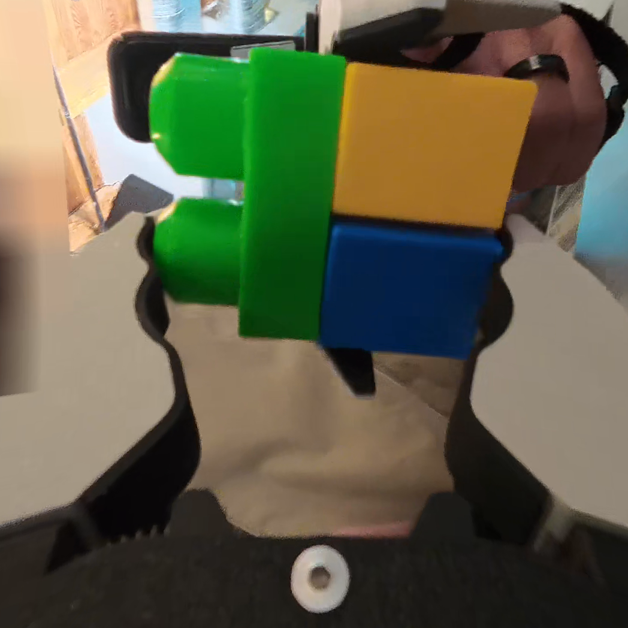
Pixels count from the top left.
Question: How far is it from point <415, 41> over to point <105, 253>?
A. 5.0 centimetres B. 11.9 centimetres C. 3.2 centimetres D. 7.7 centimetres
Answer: D

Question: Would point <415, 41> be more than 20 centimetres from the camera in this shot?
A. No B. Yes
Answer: A

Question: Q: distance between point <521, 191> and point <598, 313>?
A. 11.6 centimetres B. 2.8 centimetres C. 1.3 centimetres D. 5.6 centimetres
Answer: A

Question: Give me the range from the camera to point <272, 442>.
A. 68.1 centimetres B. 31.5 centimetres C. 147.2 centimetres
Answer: B

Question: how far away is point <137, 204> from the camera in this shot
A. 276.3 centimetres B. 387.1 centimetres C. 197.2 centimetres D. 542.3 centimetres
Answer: B

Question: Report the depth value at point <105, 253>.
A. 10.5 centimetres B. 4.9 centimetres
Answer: A

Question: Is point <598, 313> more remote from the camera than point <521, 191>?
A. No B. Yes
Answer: A

